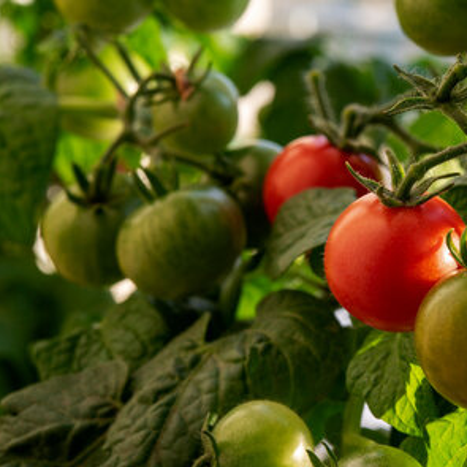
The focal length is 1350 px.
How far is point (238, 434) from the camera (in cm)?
41.4
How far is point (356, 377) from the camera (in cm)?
43.0
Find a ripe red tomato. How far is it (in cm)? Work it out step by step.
Position in the image: (390, 258)
Opposite edges: (344, 306), (444, 201)
Size in pixels = √((444 - 344)² + (306 - 201)²) = 145 px
Actual size ≈ 3.9 cm
Depth = focal length × actual size / size in pixels = 1350 × 3.9 / 145 = 36.3 cm
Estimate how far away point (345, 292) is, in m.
0.376
